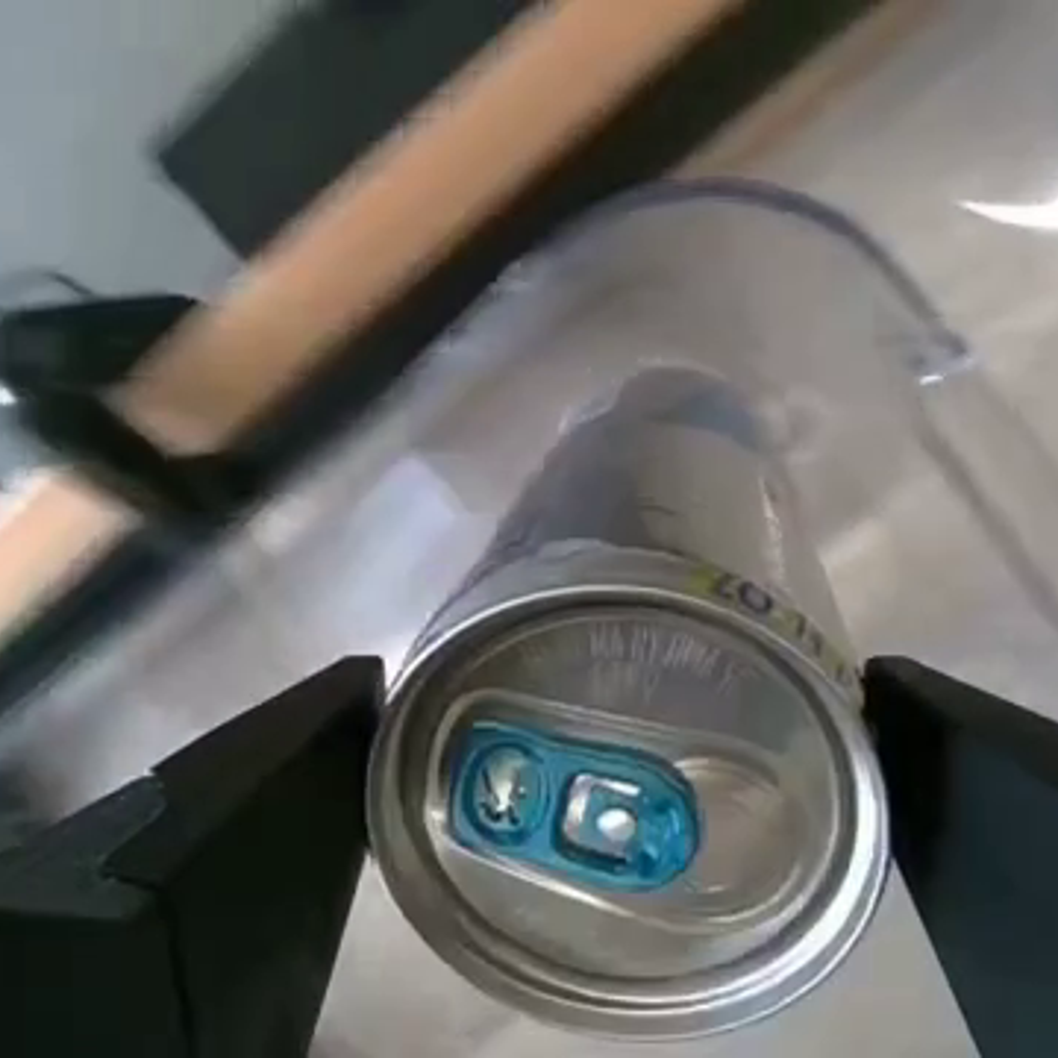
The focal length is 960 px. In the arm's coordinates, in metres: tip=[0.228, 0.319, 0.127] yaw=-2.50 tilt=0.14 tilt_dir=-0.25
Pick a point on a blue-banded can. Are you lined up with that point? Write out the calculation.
Blue-banded can: pixel (633, 824)
Spot straight below the gripper: (639, 704)
Offset right in the picture ≈ 0.000 m
Offset up in the picture ≈ -0.002 m
Picture right, in the arm's axes = (cos(yaw), sin(yaw)) = (cos(-2.50), sin(-2.50)) = (-0.801, -0.598)
Picture up, in the arm's axes = (-sin(yaw), cos(yaw)) = (0.598, -0.801)
Move = offset right × picture right + offset up × picture up = 0.000 × (-0.801, -0.598) + (-0.002) × (0.598, -0.801) = (-0.001, 0.002) m
New position = tip + move = (0.228, 0.319) + (-0.001, 0.002) = (0.227, 0.321) m
Distance to move = √((-0.001)² + 0.002²) = 0.002 m
Lined up (within 0.02 m)? 0.002 < 0.02, so yes
